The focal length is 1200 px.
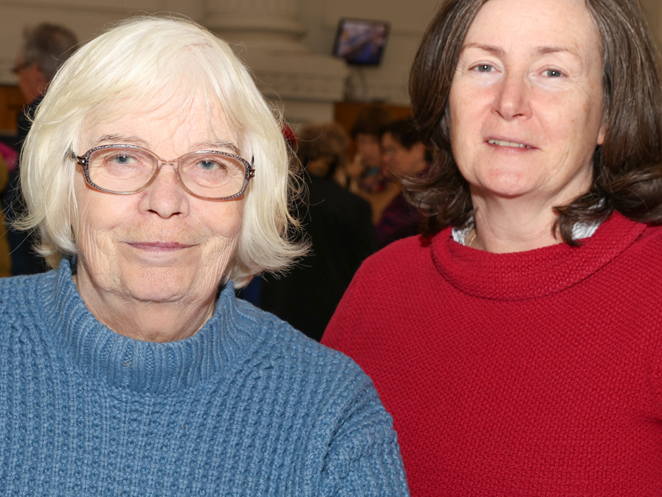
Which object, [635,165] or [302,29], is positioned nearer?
[635,165]

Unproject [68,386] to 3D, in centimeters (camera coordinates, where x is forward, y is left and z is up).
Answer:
(133, 29, -15)

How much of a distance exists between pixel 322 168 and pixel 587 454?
11.5 feet

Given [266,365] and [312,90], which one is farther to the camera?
[312,90]

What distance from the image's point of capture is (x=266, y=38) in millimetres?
9379

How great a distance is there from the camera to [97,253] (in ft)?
4.40

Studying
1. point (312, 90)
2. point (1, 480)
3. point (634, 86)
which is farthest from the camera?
point (312, 90)

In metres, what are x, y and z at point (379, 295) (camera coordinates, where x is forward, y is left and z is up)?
(1.74, -0.07, -0.07)

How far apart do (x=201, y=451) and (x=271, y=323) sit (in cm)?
21

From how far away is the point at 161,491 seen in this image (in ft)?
4.24

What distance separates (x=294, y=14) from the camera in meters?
9.69

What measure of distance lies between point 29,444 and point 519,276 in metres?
0.66

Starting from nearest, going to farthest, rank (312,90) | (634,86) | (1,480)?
(1,480) < (634,86) < (312,90)

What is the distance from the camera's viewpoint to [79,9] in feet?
30.7

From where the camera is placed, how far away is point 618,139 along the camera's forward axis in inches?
61.5

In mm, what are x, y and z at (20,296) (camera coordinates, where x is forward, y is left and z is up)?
(1403, 368, -56)

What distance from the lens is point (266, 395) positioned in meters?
1.37

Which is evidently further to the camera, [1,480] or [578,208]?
[578,208]

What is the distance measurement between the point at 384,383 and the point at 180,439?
40cm

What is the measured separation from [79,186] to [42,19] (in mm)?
8209

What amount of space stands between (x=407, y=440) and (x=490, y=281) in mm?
234

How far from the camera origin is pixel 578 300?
59.9 inches

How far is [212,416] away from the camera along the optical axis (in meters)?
1.34
